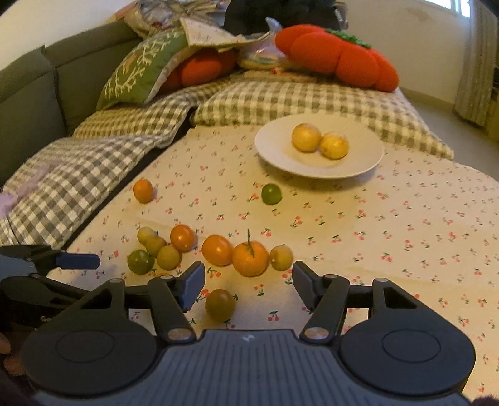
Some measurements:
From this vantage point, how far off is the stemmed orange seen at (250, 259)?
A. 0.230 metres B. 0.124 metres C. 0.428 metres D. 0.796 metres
A. 0.230 metres
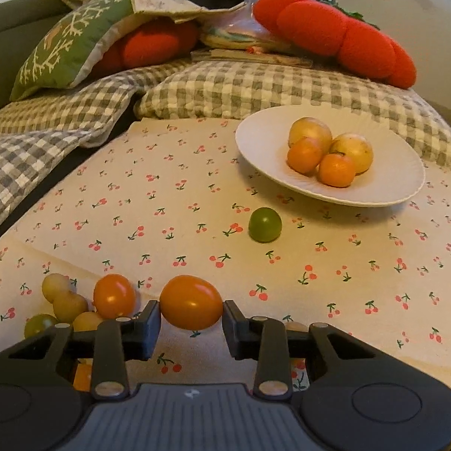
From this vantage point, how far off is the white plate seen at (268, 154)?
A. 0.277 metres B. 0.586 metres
A. 0.277 metres
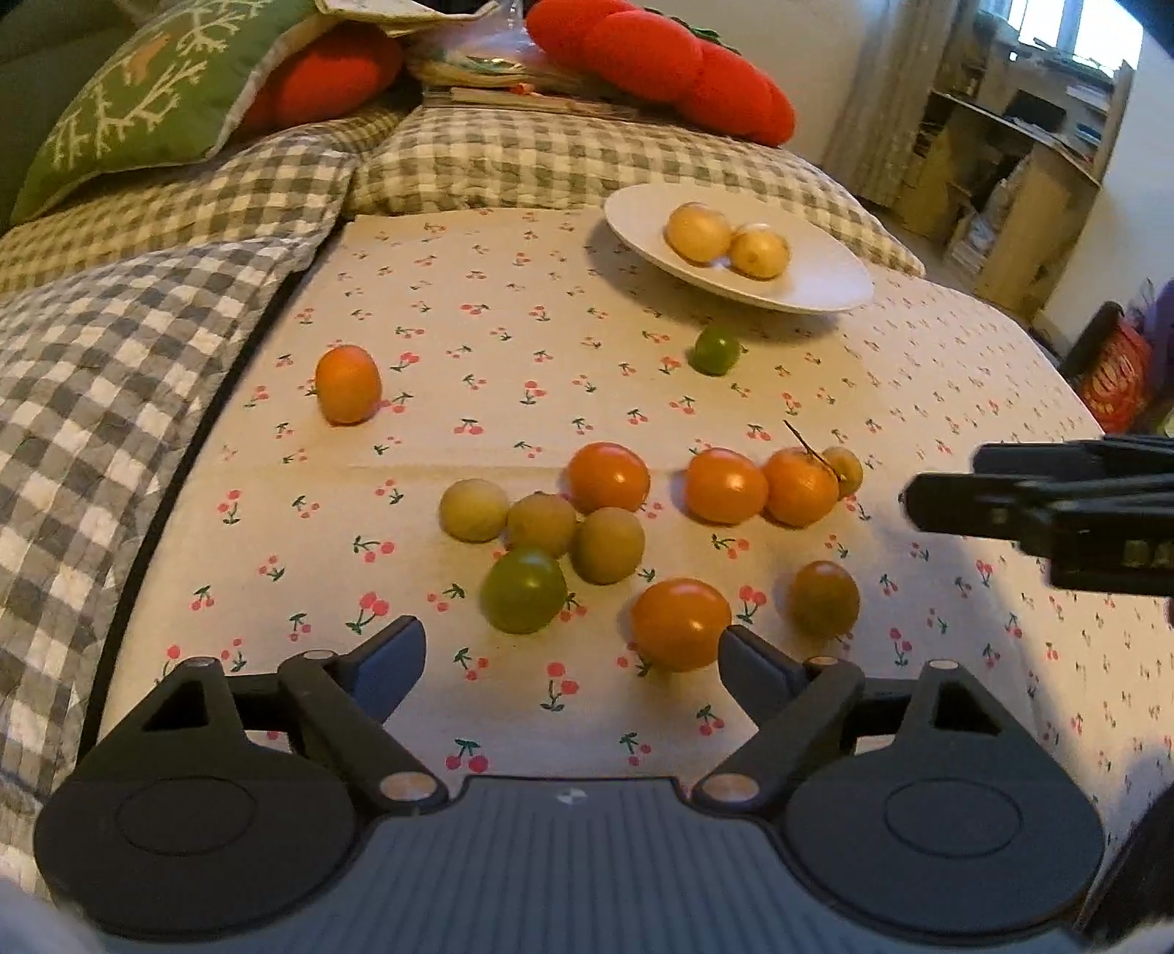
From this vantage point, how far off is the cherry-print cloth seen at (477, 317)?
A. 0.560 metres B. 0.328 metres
B. 0.328 metres
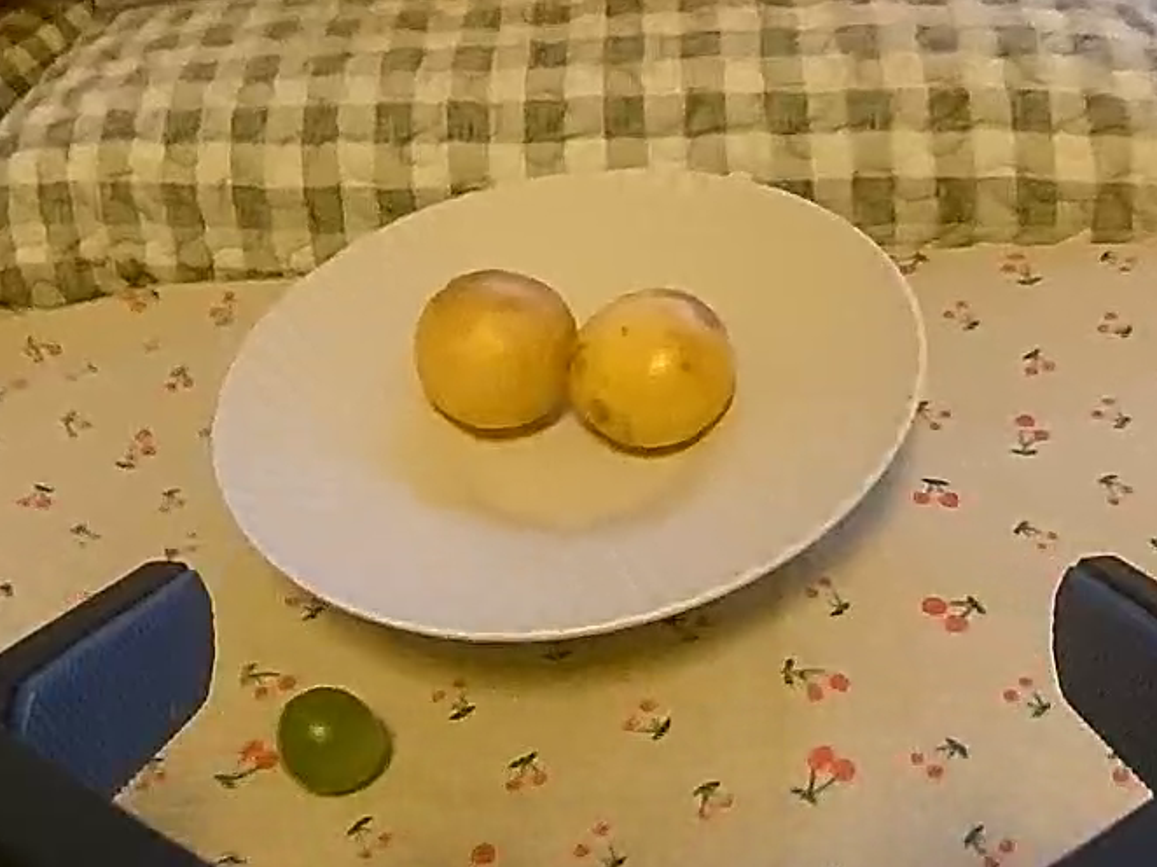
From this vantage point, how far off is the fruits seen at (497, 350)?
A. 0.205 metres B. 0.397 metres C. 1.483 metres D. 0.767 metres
B. 0.397 metres
